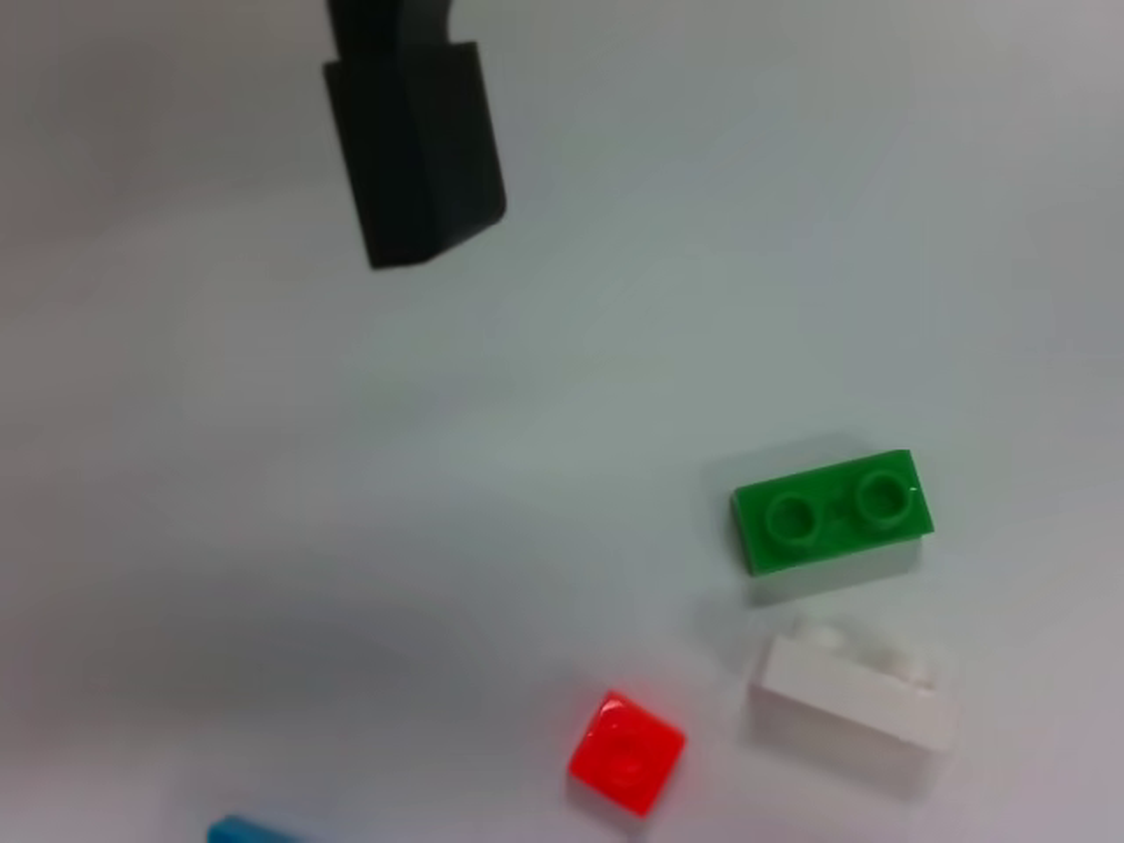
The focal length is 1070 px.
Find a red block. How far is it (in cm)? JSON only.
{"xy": [626, 756], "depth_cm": 18.3}
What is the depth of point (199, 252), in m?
0.212
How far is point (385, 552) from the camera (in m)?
0.200
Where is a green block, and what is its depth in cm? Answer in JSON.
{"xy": [861, 504], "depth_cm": 18.5}
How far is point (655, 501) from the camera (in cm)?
19.9
